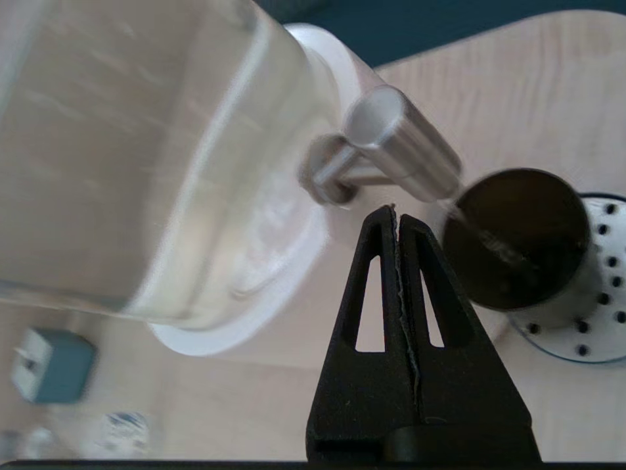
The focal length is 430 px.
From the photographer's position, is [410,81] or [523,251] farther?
[410,81]

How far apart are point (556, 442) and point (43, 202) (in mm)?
350

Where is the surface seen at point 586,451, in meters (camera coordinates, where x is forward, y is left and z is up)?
(0.282, -0.194, -0.154)

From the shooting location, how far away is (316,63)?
0.24 metres

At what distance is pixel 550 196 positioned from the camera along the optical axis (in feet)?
0.70

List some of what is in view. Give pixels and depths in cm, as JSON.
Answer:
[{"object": "cup", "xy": [517, 238], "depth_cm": 24.2}, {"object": "tap", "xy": [402, 152], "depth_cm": 15.5}]

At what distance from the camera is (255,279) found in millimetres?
208

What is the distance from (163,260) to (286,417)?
1.193 ft

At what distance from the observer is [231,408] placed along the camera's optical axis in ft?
1.88

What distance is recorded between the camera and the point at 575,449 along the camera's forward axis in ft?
0.94

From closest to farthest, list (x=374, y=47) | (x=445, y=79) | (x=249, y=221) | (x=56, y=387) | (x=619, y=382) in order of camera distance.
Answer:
(x=249, y=221) → (x=619, y=382) → (x=445, y=79) → (x=56, y=387) → (x=374, y=47)

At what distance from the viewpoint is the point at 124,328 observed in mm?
862

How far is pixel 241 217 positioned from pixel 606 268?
0.24m

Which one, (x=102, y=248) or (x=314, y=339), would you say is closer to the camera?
(x=102, y=248)

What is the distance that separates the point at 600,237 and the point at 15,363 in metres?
1.20

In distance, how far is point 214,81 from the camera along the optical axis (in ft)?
0.63

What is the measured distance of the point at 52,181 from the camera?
162 mm

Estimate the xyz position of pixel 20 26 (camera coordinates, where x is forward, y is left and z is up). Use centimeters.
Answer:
(13.9, 8.8, 6.3)
